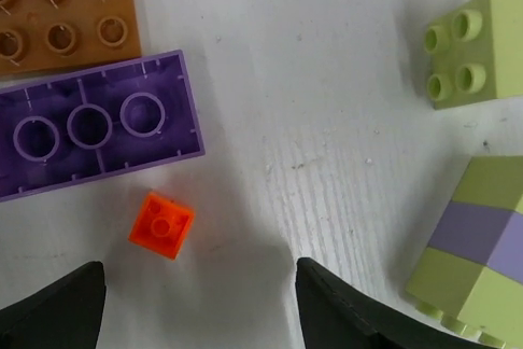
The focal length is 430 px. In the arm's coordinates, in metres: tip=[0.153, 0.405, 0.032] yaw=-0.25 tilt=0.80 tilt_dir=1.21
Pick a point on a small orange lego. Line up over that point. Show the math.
Small orange lego: pixel (164, 221)
Going straight down, the gripper lands at: (199, 265)
Offset right in the image ≈ -0.012 m
Offset up in the image ≈ 0.019 m
Image right, in the arm's axes = (cos(yaw), sin(yaw)) = (cos(-0.25), sin(-0.25)) = (0.969, -0.247)
Image up, in the arm's axes = (-sin(yaw), cos(yaw)) = (0.247, 0.969)
Move = offset right × image right + offset up × image up = -0.012 × (0.969, -0.247) + 0.019 × (0.247, 0.969) = (-0.007, 0.021) m
Target = tip + move = (0.153, 0.405) + (-0.007, 0.021) = (0.146, 0.426) m
Length of the move = √((-0.007)² + 0.021²) = 0.022 m
Lined up already (within 0.02 m)? 0.022 ≥ 0.02, so no
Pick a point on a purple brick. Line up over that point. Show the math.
Purple brick: pixel (95, 124)
Going straight down, the gripper lands at: (199, 265)
Offset right in the image ≈ -0.032 m
Offset up in the image ≈ 0.049 m
Image right, in the arm's axes = (cos(yaw), sin(yaw)) = (cos(-0.25), sin(-0.25)) = (0.969, -0.247)
Image up, in the arm's axes = (-sin(yaw), cos(yaw)) = (0.247, 0.969)
Move = offset right × image right + offset up × image up = -0.032 × (0.969, -0.247) + 0.049 × (0.247, 0.969) = (-0.019, 0.055) m
Target = tip + move = (0.153, 0.405) + (-0.019, 0.055) = (0.134, 0.460) m
Length of the move = √((-0.019)² + 0.055²) = 0.058 m
Lined up already (within 0.02 m)? 0.058 ≥ 0.02, so no
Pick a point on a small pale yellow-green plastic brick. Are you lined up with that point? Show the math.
Small pale yellow-green plastic brick: pixel (491, 49)
Going straight down, the gripper lands at: (199, 265)
Offset right in the image ≈ 0.085 m
Offset up in the image ≈ 0.068 m
Image right, in the arm's axes = (cos(yaw), sin(yaw)) = (cos(-0.25), sin(-0.25)) = (0.969, -0.247)
Image up, in the arm's axes = (-sin(yaw), cos(yaw)) = (0.247, 0.969)
Move = offset right × image right + offset up × image up = 0.085 × (0.969, -0.247) + 0.068 × (0.247, 0.969) = (0.099, 0.045) m
Target = tip + move = (0.153, 0.405) + (0.099, 0.045) = (0.252, 0.450) m
Length of the move = √(0.099² + 0.045²) = 0.109 m
Lined up (within 0.02 m)? 0.109 ≥ 0.02, so no
